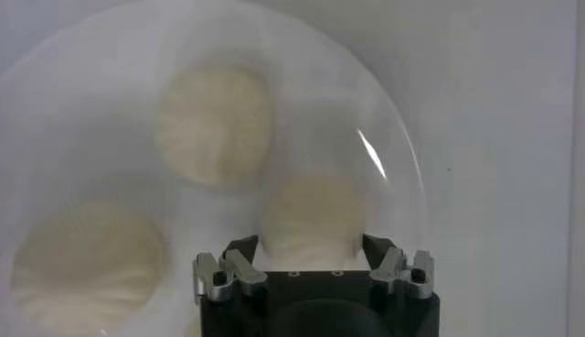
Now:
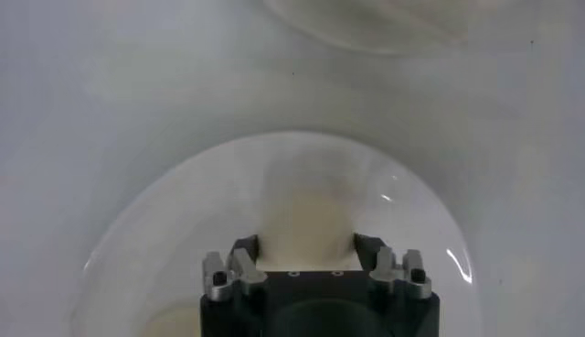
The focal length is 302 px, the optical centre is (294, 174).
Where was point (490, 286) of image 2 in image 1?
[436, 176]
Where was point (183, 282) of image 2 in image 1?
[85, 181]
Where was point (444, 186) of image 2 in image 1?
[376, 70]
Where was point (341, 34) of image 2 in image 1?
out of view
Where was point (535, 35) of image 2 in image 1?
out of view
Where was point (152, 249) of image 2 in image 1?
[40, 140]
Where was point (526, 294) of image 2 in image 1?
[474, 184]
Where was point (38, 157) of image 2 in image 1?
out of view
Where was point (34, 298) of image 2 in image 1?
out of view
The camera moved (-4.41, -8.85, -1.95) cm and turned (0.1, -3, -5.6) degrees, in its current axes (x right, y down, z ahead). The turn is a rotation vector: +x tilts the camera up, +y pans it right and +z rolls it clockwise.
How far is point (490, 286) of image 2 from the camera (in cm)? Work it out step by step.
Match in image 1: (436, 176)
Lens distortion: small
Without the rotation = (436, 176) rotated by (-0.1, 3, 5.6) degrees = (455, 192)
Shift in y = 192 − 286 = -94 px
Pixels from centre = 192 − 174 = 18 px
Depth = (focal length × move down − pixels from centre × move ahead) / shift = (302 × (-8.85) − 18 × (-1.95)) / (-94) = (-2672.7 − (-35.1)) / (-94) = -2637.6 / (-94) = 28.1 cm
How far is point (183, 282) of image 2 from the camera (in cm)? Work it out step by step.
Match in image 1: (85, 181)
Lens distortion: small
Without the rotation = (85, 181) rotated by (-0.1, 3, 5.6) degrees = (108, 162)
Shift in y = 162 − 282 = -120 px
Pixels from centre = 162 − 174 = -12 px
Depth = (focal length × move down − pixels from centre × move ahead) / shift = (302 × (-8.85) − (-12) × (-1.95)) / (-120) = (-2672.7 − 23.4) / (-120) = -2696.1 / (-120) = 22.5 cm
